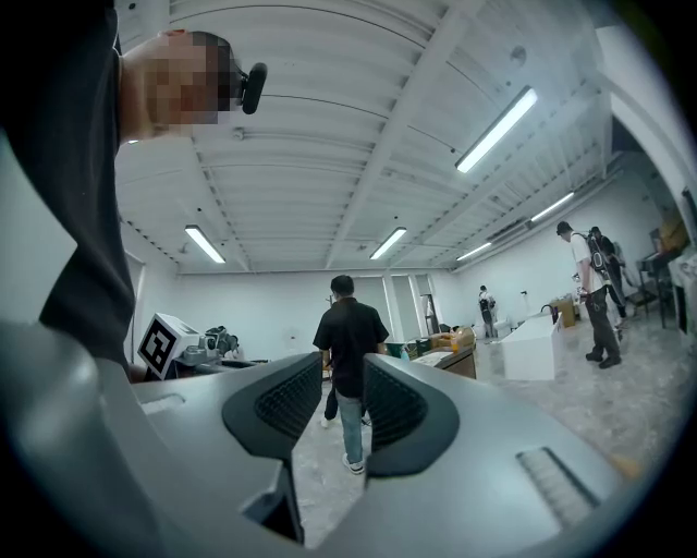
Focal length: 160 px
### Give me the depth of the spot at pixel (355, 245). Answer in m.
Roughly 3.451 meters.

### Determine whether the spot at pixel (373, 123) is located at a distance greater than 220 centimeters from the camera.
No.

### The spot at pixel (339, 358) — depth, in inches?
Roughly 43.2 inches.

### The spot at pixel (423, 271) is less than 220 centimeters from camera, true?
No.

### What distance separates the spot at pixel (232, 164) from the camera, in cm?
Roughly 129.2 centimeters.

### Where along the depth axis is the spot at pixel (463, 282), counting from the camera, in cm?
Roughly 467.8 centimeters.

